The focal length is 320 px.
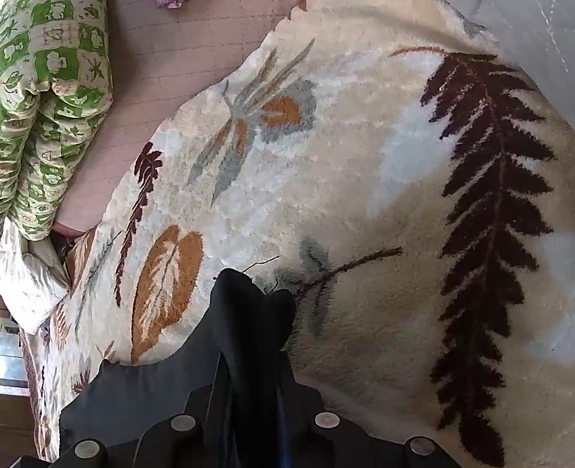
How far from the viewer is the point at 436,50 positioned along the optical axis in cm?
15.2

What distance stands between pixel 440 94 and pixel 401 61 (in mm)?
40

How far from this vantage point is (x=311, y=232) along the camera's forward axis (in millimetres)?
184

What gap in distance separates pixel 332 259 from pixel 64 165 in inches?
14.78

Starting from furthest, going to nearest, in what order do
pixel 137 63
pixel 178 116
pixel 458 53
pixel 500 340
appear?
pixel 178 116 → pixel 137 63 → pixel 458 53 → pixel 500 340

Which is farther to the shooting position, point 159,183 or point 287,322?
point 159,183

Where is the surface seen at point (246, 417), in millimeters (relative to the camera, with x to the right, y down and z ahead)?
(-12, 57, 86)

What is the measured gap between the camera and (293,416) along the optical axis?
0.075 metres

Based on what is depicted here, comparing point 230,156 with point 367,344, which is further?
point 230,156

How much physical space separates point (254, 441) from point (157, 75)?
1.223 ft

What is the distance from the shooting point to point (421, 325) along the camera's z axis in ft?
0.427

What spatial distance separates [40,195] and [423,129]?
490 millimetres

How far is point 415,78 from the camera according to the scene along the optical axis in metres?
0.160

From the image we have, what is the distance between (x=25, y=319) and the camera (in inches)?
23.64

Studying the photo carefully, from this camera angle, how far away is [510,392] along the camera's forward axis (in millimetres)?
95

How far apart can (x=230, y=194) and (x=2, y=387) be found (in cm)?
142.6

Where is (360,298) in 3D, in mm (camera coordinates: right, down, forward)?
(37, 31, 154)

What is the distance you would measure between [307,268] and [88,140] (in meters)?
0.349

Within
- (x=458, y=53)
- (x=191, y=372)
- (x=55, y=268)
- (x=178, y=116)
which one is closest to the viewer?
(x=458, y=53)

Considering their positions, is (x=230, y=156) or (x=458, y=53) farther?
(x=230, y=156)

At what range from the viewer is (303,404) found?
0.081 meters

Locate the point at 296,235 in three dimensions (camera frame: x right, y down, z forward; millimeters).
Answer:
(6, 1, 191)

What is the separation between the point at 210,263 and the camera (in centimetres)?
24.4
